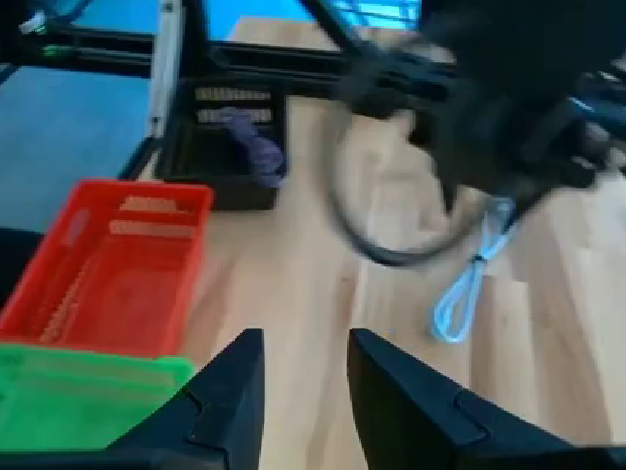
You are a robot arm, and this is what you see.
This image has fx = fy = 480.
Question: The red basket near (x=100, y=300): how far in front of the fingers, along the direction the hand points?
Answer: 25.3 cm.

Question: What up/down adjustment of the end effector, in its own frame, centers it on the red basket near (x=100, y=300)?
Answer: 10.5 cm down.

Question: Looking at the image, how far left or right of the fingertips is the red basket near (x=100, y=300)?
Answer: 14.6 cm to the left.

